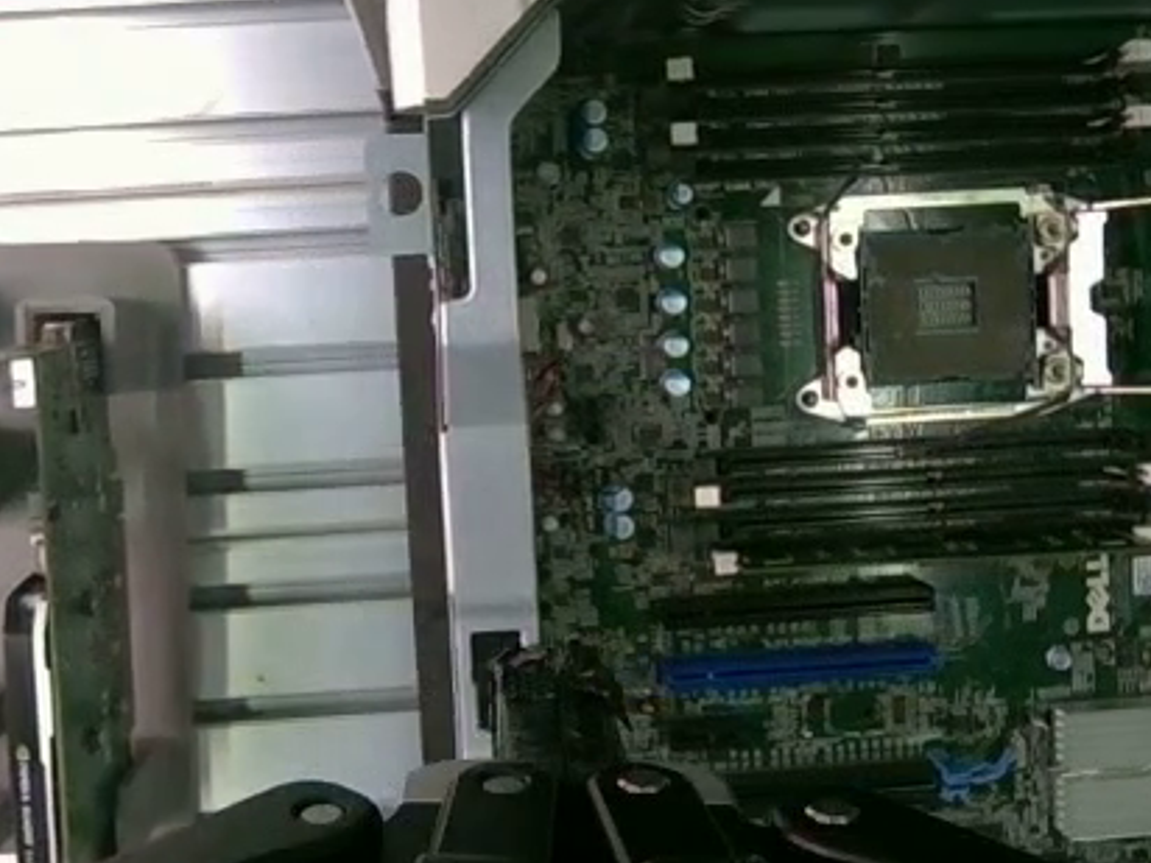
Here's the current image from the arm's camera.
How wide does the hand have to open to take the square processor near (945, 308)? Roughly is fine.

6 centimetres.

